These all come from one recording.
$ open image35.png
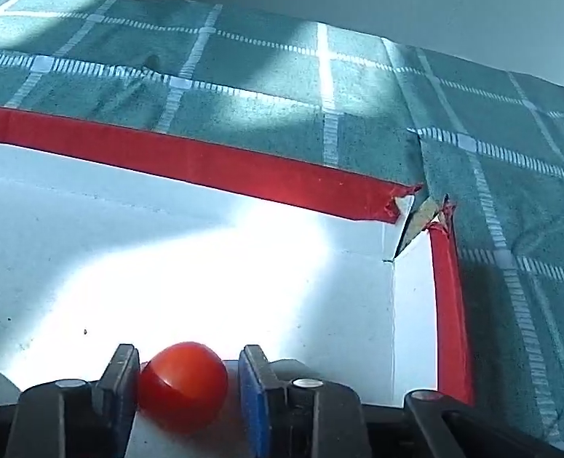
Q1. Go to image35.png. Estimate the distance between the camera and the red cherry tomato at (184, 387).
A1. 133 millimeters

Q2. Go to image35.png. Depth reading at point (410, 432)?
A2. 85 millimeters

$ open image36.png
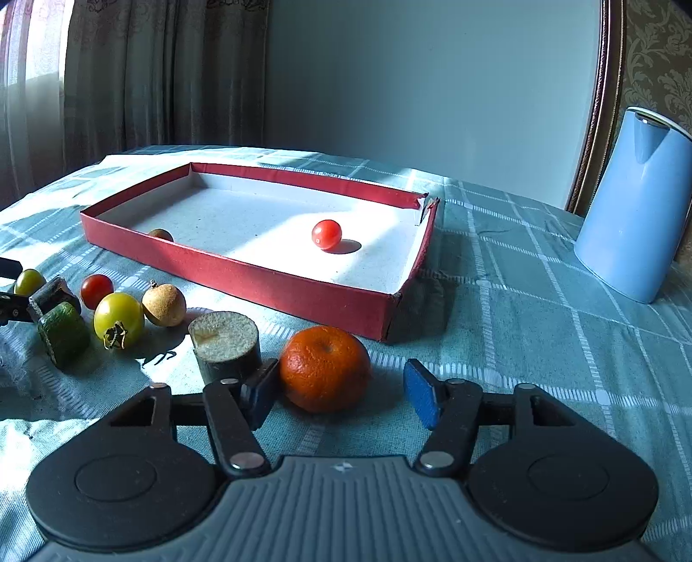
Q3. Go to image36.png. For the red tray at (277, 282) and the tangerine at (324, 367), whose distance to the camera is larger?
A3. the red tray

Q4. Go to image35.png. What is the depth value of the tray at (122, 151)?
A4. 213 millimeters

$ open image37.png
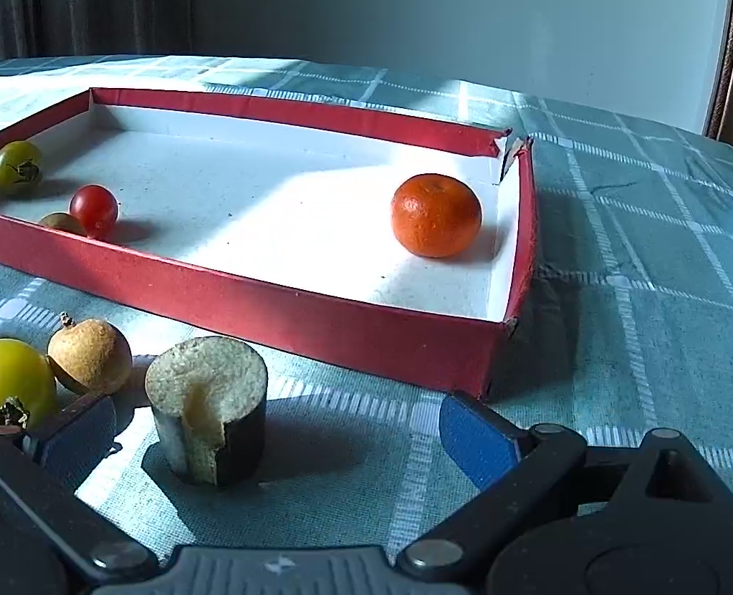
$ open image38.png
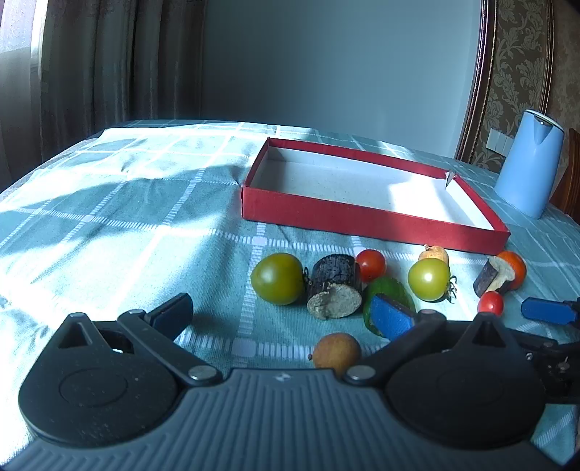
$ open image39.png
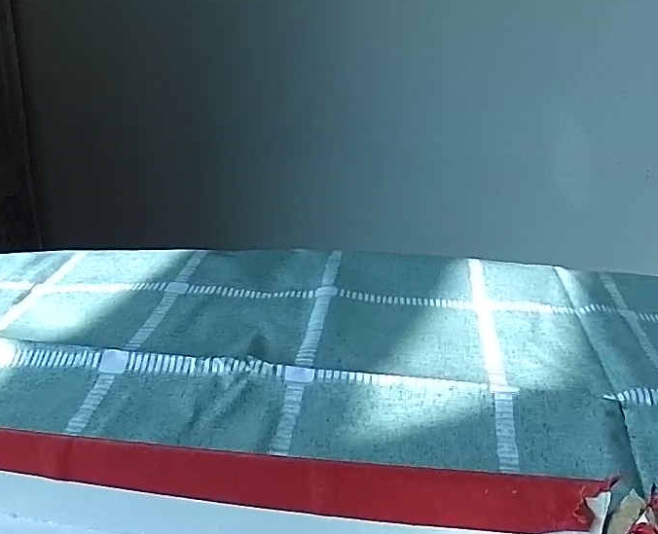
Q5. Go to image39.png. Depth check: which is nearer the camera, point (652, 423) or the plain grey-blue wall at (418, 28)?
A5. point (652, 423)

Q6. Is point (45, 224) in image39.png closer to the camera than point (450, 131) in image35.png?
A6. no

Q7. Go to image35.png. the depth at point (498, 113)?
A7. 390 millimeters

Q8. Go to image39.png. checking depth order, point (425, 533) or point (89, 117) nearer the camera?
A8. point (425, 533)

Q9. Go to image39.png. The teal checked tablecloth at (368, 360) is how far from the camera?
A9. 347 millimeters

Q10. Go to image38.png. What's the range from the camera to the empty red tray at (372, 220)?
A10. 241 millimeters

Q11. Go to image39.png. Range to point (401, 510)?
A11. 208 millimeters

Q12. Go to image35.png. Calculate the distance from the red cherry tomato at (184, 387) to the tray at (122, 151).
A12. 115 millimeters

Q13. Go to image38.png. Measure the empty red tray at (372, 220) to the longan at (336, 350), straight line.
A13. 147 millimeters

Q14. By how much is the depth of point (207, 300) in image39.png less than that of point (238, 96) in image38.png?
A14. 733 millimeters

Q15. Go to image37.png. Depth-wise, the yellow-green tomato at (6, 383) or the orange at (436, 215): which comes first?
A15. the yellow-green tomato

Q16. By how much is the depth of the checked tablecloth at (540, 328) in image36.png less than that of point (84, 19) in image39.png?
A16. 856 millimeters

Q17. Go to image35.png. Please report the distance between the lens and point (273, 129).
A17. 298 millimeters

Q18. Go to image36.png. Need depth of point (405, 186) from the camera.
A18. 474 millimeters

